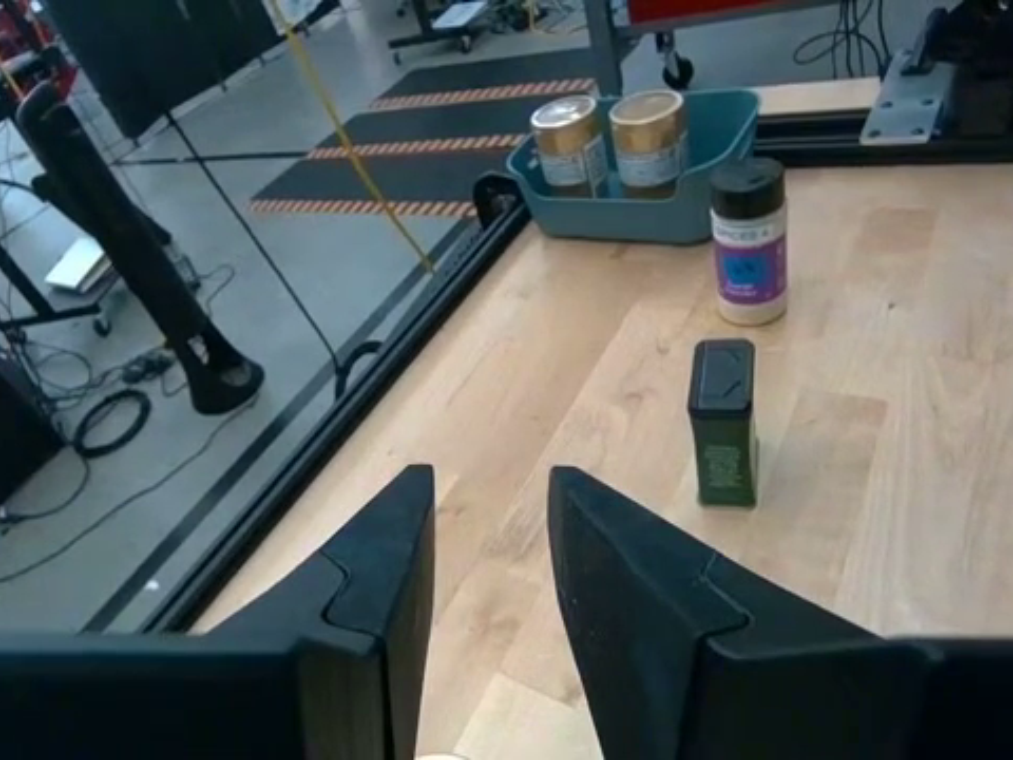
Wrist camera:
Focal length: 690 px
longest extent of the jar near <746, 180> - 11.5 centimetres
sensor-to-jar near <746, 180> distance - 43.3 centimetres
